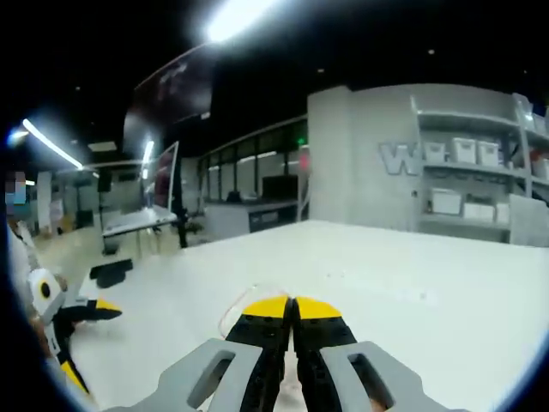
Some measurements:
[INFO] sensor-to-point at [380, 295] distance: 0.310 meters
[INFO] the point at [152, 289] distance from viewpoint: 0.307 meters
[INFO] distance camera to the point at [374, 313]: 0.258 meters
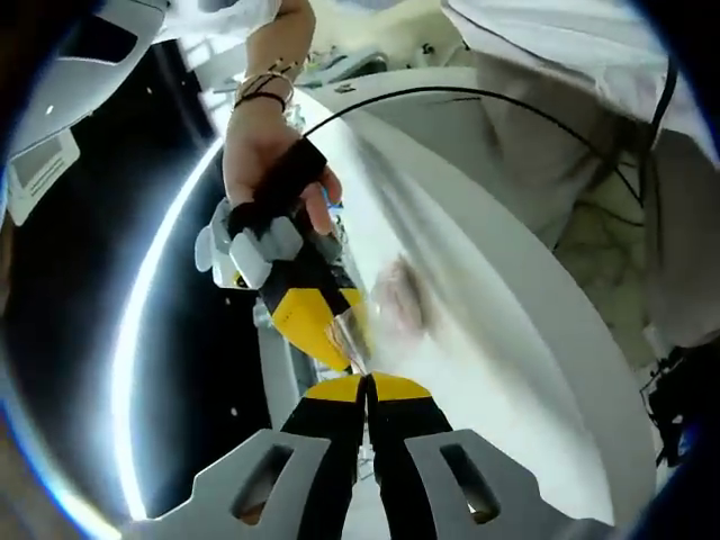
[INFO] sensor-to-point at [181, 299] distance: 2.619 meters
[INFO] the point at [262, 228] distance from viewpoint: 0.132 meters
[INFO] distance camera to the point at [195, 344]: 2.568 meters
